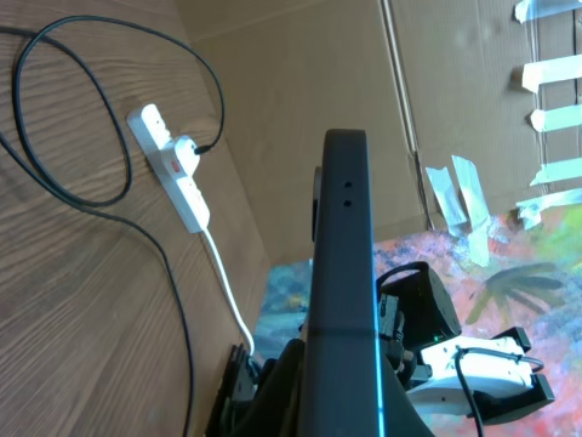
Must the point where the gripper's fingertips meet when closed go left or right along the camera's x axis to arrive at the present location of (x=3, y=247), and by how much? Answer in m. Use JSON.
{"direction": "left", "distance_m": 0.233}

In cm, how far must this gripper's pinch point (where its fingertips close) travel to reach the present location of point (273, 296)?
110.5

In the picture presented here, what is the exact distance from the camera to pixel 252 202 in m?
1.053

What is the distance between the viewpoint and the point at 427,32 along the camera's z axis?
868 mm

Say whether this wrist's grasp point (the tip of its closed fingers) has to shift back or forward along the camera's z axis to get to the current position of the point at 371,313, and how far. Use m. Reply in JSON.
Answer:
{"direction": "back", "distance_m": 0.023}

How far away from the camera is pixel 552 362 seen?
1201mm

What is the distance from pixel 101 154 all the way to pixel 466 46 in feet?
2.636

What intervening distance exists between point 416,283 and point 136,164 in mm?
413

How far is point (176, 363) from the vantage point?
52.4cm

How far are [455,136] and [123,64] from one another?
746mm

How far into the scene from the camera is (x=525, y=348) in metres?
0.493

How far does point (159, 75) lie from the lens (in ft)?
2.304

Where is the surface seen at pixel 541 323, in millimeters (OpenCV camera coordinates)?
(769, 322, 1150)

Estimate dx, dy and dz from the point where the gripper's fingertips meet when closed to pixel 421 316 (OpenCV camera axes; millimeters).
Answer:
(96, 42, 205)

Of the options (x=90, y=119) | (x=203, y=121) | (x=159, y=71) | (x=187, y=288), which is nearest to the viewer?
(x=90, y=119)

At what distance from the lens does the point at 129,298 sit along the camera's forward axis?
0.464 meters

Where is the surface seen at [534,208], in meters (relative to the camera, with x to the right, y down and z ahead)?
(0.652, -0.028, 1.009)

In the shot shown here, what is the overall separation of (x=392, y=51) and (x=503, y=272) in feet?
2.266

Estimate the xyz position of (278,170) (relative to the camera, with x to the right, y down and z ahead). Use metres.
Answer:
(-0.031, -0.122, 1.015)

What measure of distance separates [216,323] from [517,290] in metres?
0.906

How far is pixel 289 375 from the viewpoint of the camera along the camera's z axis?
0.072m

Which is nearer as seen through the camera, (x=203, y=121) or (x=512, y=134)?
(x=203, y=121)

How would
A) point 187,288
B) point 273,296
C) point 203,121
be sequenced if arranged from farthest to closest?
1. point 273,296
2. point 203,121
3. point 187,288

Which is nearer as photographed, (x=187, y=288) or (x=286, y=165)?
(x=187, y=288)

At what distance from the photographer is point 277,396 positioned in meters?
0.066

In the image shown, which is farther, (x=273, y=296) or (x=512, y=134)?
(x=273, y=296)

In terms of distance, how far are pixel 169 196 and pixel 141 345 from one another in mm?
241
